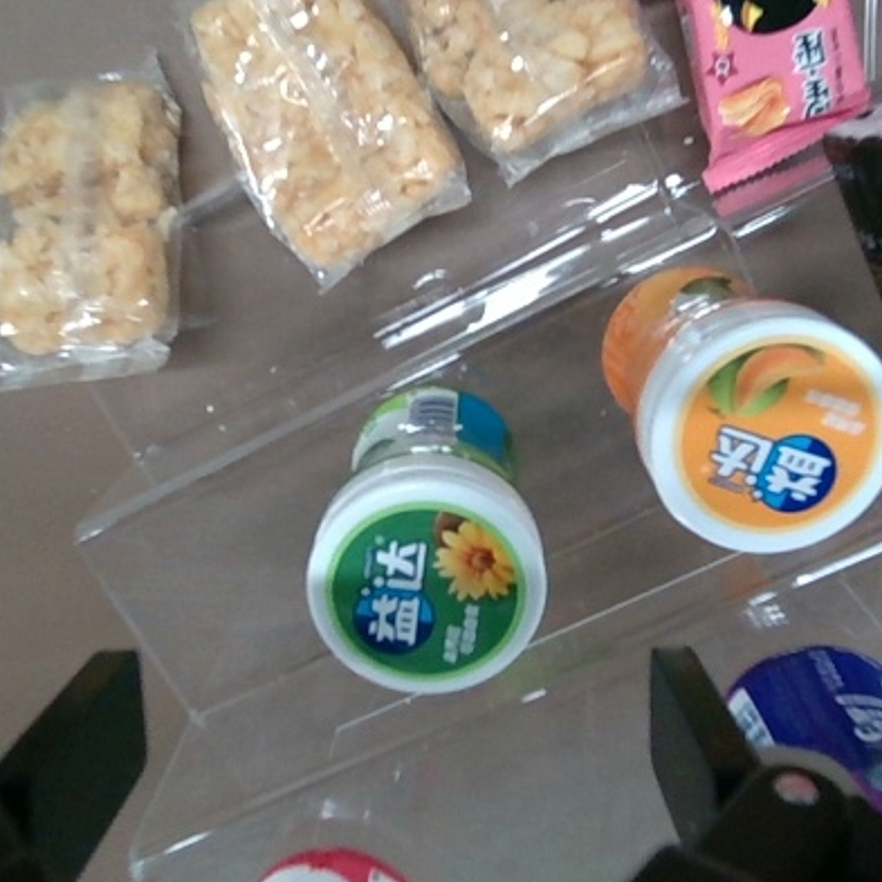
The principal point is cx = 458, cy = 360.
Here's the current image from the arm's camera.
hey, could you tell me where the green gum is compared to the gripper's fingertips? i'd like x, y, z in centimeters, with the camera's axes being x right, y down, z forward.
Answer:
(0.3, -0.6, 3.9)
